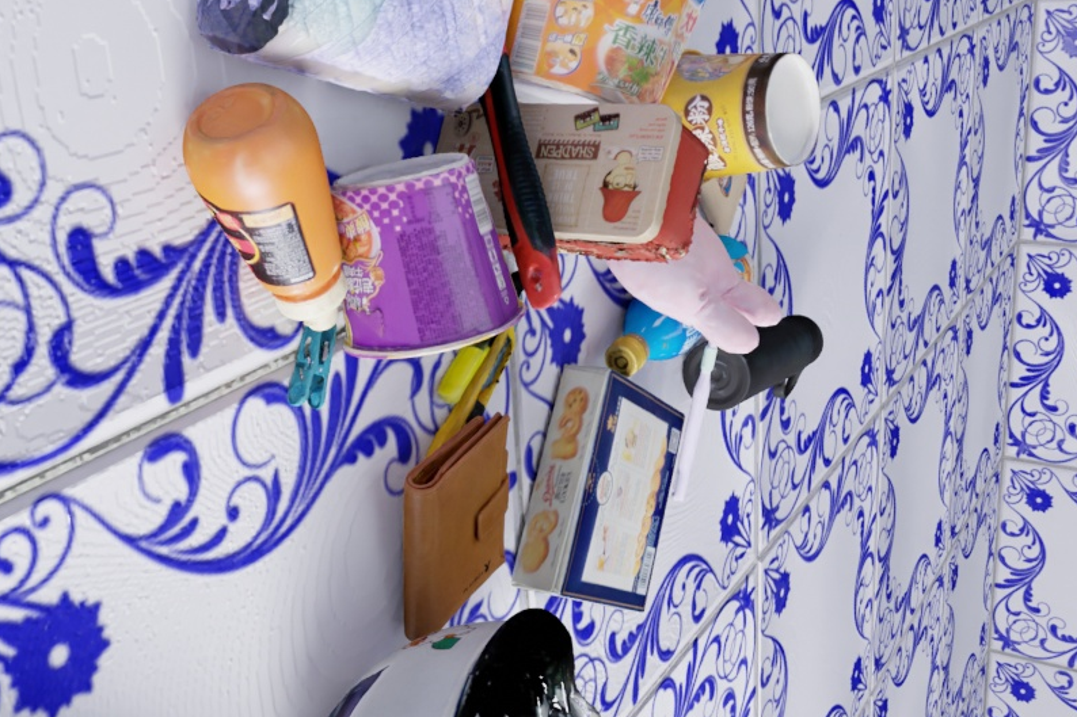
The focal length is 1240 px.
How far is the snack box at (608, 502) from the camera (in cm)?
102.7
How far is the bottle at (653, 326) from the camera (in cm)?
108.0
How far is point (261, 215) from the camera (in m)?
0.617
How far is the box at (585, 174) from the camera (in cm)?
78.5
